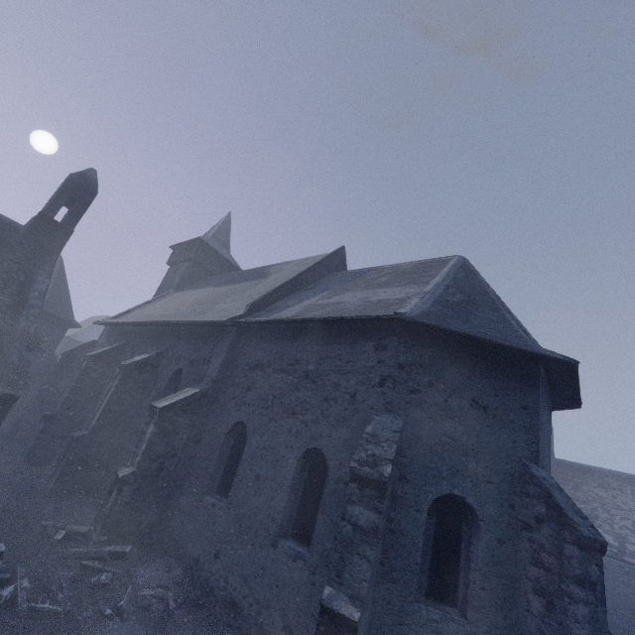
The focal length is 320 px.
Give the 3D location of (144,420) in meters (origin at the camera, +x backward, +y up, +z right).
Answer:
(-11.76, -3.80, -6.41)

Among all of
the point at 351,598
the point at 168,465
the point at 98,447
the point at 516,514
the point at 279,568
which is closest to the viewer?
the point at 351,598

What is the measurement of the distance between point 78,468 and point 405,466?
1134 cm

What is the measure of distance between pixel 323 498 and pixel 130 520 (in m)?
5.50

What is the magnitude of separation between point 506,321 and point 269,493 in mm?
7335

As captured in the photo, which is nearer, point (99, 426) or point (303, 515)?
point (303, 515)

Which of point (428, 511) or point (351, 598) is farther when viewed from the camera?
point (428, 511)

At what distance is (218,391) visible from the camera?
10.5 meters

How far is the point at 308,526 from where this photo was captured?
270 inches

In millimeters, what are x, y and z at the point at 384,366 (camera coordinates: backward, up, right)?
(-7297, -1129, 1539)

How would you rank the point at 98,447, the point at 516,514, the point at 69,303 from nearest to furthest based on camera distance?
1. the point at 516,514
2. the point at 98,447
3. the point at 69,303

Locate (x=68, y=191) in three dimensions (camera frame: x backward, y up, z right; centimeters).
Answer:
(-1413, 559, -1106)

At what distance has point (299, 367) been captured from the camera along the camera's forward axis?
887 cm

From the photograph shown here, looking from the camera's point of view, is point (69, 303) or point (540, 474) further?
point (69, 303)

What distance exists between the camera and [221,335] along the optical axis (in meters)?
11.3

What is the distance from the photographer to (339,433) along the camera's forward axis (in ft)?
23.6

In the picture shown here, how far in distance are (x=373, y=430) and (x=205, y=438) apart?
5.93 meters

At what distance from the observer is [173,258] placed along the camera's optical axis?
2498 cm

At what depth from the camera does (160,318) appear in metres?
15.0

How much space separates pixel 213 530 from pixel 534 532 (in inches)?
280

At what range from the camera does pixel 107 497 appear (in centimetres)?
841

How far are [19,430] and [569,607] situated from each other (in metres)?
23.2

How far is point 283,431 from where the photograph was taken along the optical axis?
8.18 meters
